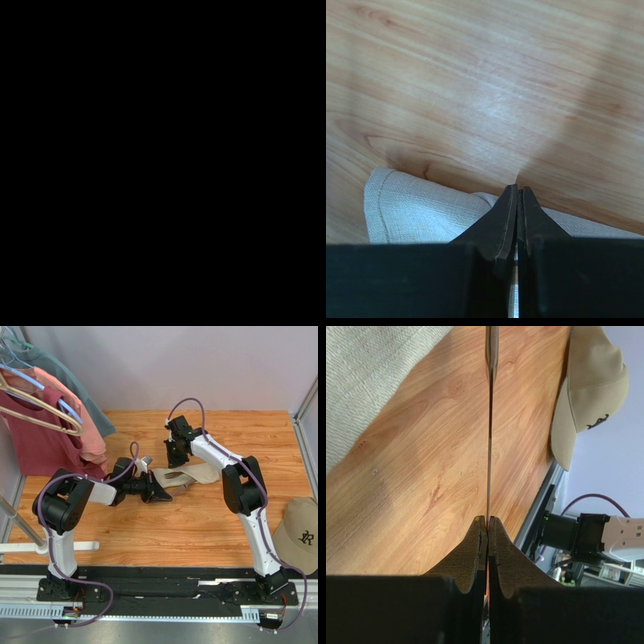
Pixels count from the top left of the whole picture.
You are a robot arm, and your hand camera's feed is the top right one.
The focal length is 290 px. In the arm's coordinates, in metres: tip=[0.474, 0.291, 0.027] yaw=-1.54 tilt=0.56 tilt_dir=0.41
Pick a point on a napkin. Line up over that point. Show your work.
Napkin: pixel (417, 212)
Spot straight below the gripper: (518, 185)
Offset right in the picture: about -0.053 m
Offset up in the picture: about -0.014 m
Picture right, in the arm's axes = (cos(yaw), sin(yaw)) = (cos(-1.54), sin(-1.54)) = (0.031, -1.000)
Picture up, in the arm's axes = (-sin(yaw), cos(yaw)) = (1.000, 0.031)
Move = offset right * picture right + offset up * picture up = -0.053 * (0.031, -1.000) + (-0.014) * (1.000, 0.031) = (-0.016, 0.053) m
New position = tip + move = (0.474, 0.291) + (-0.016, 0.053) = (0.458, 0.344) m
Length of the move = sqrt((-0.016)^2 + 0.053^2) = 0.055 m
Lined up before moving (within 0.02 m)? 0.055 >= 0.02, so no
